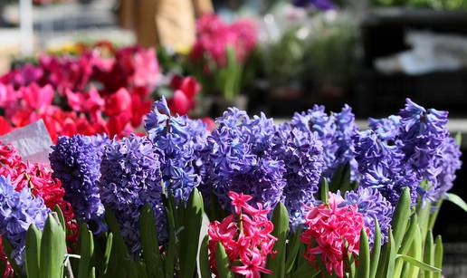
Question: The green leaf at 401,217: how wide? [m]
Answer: 0.02

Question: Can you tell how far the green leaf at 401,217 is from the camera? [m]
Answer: 1.59

